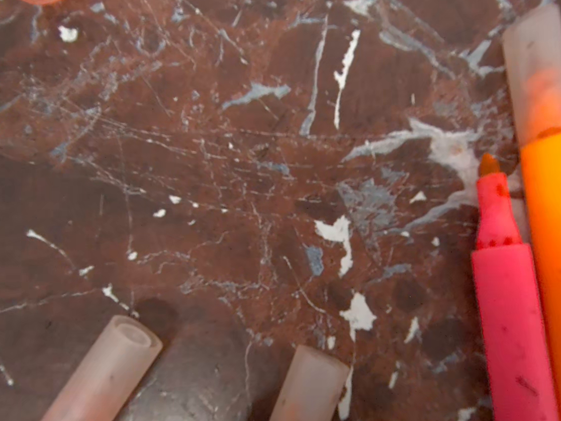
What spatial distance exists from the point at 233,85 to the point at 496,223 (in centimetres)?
8.9

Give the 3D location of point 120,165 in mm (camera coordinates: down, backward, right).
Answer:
(-13, -115, -50)

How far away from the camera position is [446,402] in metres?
0.090

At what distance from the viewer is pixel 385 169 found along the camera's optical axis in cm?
10.5

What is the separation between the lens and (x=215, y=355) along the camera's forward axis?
0.327ft

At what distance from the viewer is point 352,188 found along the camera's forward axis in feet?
0.345

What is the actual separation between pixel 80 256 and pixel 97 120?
0.135 ft

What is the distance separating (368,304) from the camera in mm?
97

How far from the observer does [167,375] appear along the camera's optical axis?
3.93 inches

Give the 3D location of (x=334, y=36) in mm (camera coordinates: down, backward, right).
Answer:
(-52, -116, 18)

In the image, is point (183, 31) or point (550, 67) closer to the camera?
point (550, 67)

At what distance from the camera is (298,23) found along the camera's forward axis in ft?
0.389

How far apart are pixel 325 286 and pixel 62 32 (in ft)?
0.384

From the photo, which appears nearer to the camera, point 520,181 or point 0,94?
point 520,181

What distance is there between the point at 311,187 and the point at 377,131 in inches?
1.06

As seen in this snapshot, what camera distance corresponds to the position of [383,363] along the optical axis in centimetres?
9.3

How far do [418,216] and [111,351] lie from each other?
0.094 meters

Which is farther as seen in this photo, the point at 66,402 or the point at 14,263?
the point at 14,263

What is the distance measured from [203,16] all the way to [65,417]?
11.9 centimetres

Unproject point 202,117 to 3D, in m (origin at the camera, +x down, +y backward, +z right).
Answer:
(-0.027, -0.116, -0.024)

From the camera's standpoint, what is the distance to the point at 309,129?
0.111 meters
